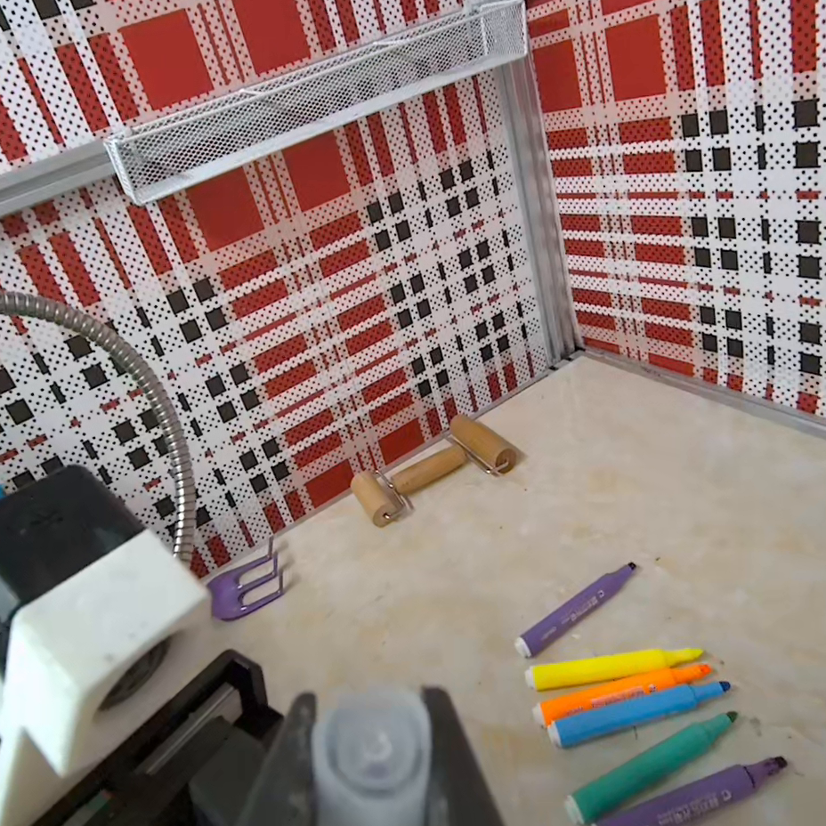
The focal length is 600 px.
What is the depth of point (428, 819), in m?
0.07
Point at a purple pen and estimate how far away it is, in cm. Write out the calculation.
Position in the image: (606, 587)
Edge pixels: (519, 652), (635, 563)
Size in pixels = sqrt((635 - 519)^2 + (652 - 563)^2) = 146 px
Physical size ≈ 12.4 cm
Distance = focal length * physical size / size in pixels = 600 * 12.4 / 146 = 51.0 cm
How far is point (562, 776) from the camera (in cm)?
39.0
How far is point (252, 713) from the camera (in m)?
0.19
